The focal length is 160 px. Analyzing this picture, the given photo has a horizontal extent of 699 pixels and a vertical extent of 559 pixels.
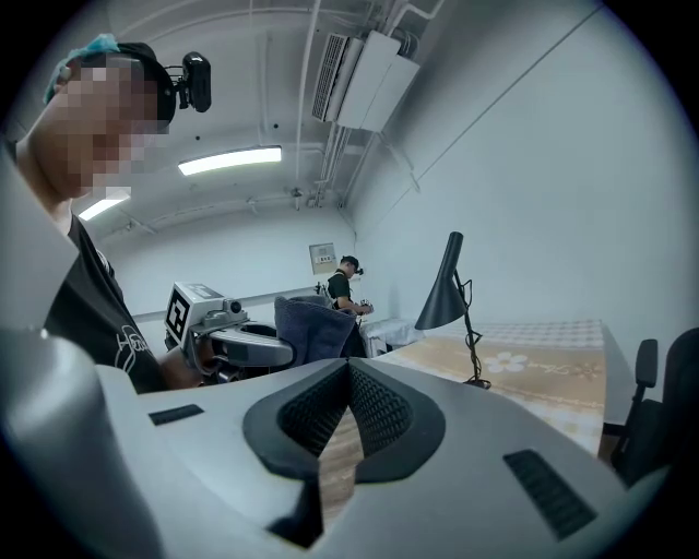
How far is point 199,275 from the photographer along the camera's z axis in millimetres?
2270

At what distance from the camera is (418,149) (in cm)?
133.1

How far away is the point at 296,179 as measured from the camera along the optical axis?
2157mm

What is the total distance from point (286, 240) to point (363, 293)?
1699 millimetres

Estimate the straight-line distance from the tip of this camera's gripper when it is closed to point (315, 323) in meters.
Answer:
0.065

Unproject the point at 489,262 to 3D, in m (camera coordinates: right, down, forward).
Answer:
(1.001, -0.097, 0.948)

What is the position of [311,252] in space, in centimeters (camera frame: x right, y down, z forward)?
(-65.5, -42.5, 290.6)

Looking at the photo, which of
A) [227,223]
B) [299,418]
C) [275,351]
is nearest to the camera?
[299,418]

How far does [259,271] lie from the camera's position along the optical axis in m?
2.592

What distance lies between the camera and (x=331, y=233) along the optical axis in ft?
10.029

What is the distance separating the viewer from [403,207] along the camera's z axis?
1.742 metres

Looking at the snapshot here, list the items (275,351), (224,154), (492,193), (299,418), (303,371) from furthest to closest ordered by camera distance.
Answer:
(224,154), (492,193), (275,351), (303,371), (299,418)

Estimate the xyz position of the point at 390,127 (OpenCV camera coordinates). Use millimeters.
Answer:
(527, -1859, 1594)

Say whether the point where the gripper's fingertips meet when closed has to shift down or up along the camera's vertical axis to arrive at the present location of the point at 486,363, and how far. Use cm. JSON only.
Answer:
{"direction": "down", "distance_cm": 31.1}

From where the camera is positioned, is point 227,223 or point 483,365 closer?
point 483,365

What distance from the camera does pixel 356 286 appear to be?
3043 mm

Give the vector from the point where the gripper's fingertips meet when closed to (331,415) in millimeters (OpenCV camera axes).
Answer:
(-3, 29, -27)

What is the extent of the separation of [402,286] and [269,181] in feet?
8.774

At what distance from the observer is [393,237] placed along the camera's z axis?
2.022 m

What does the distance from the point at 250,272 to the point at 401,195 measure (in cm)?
255.2

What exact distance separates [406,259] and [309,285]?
5.537 feet

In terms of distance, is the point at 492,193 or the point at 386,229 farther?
the point at 386,229

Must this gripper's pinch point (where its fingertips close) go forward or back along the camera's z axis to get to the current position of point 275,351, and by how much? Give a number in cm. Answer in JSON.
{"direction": "forward", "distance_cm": 5.1}

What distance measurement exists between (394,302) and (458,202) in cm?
149.1

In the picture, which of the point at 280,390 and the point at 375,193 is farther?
the point at 375,193

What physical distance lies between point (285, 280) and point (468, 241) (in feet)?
8.462

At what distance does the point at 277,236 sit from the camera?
2.766 metres
